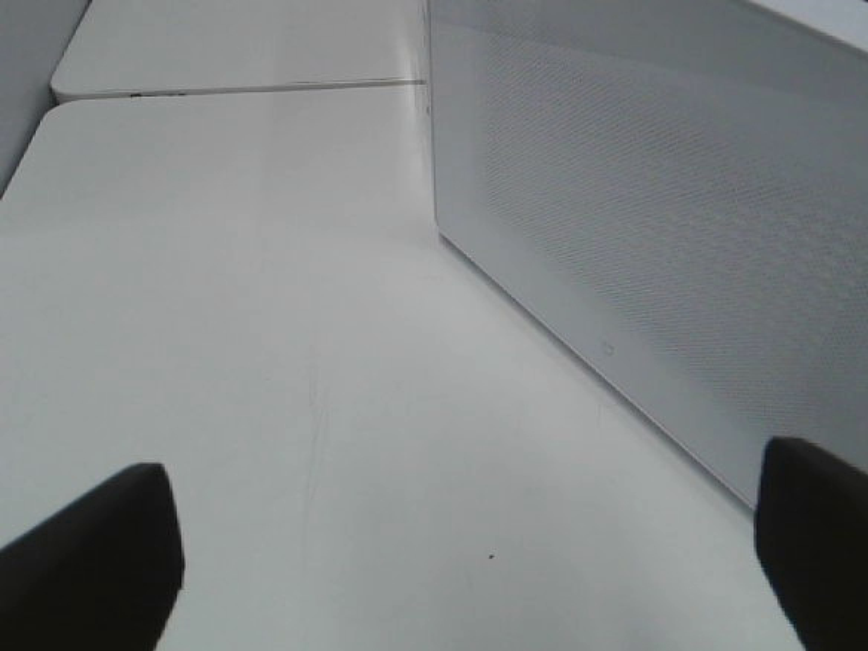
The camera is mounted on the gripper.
Q1. Is the microwave at (705, 186) less than 10 centimetres from the gripper's fingertips?
A1. No.

